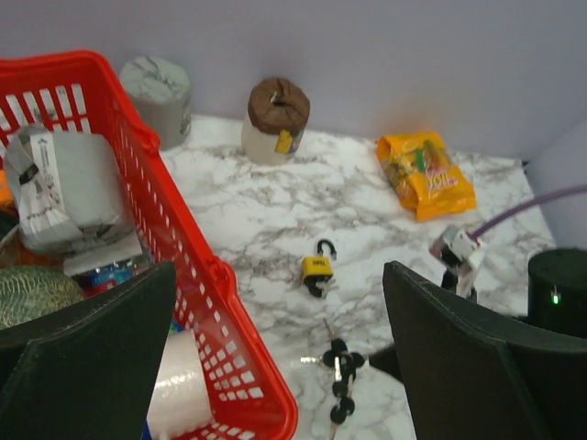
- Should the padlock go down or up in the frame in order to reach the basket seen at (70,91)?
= up
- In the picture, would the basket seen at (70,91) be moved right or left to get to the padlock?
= right
